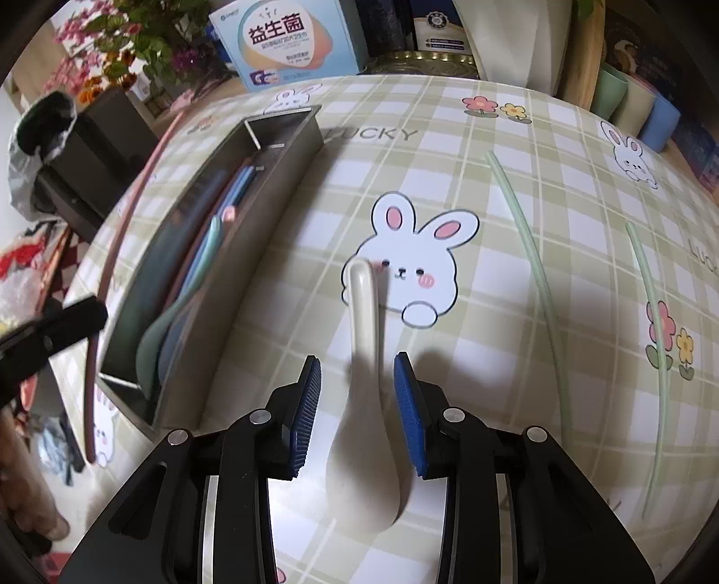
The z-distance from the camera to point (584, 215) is 152 mm.
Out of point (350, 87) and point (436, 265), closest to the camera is point (436, 265).
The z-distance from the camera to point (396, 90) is 273 mm.
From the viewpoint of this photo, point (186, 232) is 204 mm away.
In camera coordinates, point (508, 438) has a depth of 70 mm.
